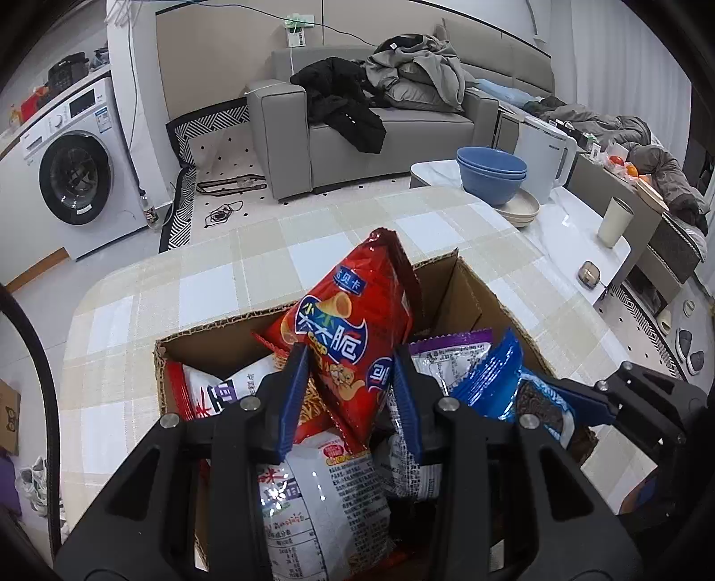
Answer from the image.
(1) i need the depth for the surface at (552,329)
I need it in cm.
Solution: Approx. 27.8 cm
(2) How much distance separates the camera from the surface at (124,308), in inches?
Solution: Approx. 11.8 in
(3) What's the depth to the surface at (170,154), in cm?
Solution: Approx. 127.4 cm
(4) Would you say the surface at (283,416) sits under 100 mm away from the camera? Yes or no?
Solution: Yes
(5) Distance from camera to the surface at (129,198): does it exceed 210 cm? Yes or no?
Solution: No
